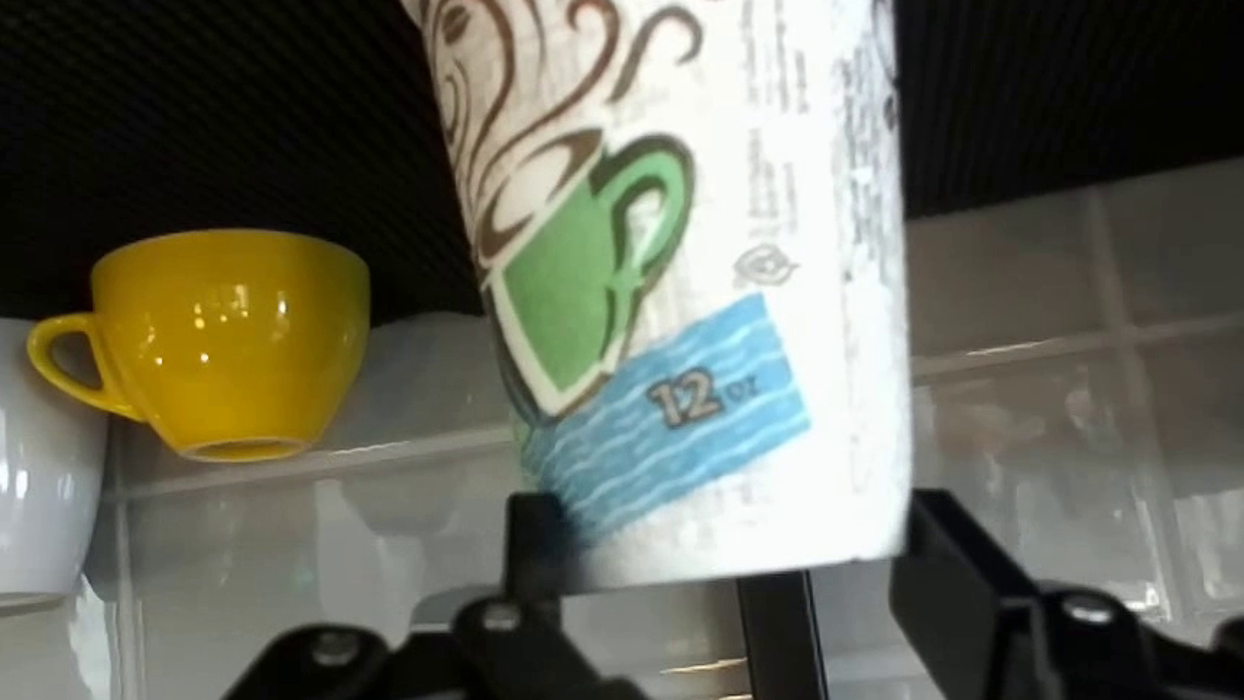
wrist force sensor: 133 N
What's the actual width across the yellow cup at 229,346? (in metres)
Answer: 0.075m
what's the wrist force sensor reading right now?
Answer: 133 N
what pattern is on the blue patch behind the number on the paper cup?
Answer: waves
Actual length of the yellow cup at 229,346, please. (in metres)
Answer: Somewhere around 0.113m.
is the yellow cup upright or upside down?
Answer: upright
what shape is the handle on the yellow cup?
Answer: a curved loop
